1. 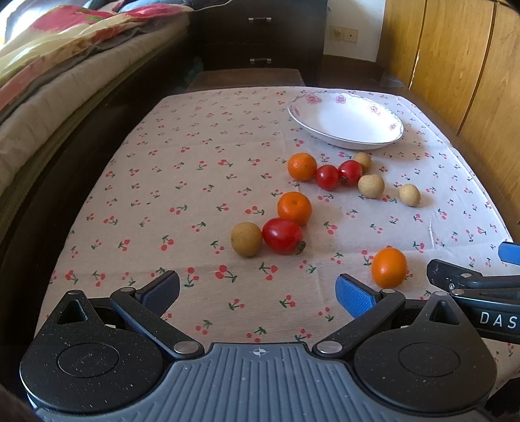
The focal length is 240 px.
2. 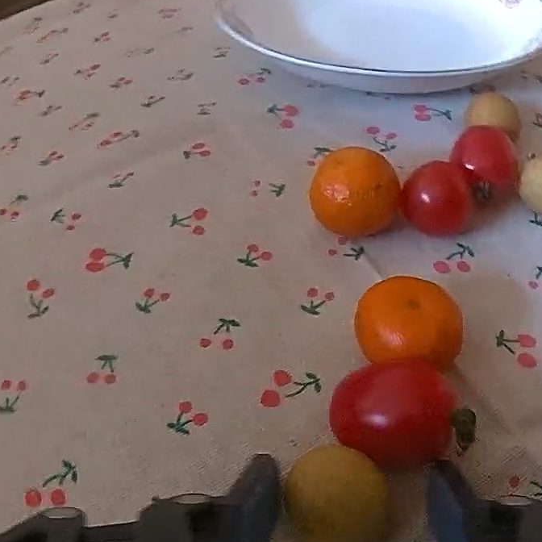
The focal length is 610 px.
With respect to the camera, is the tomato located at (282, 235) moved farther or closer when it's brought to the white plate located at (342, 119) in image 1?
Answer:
farther
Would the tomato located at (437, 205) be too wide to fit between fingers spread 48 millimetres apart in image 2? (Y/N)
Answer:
N
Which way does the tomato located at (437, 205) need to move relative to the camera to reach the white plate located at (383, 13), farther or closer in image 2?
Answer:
farther
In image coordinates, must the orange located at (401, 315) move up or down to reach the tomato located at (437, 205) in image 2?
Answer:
up
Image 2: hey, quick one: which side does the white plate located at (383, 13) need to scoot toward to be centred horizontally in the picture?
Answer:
left
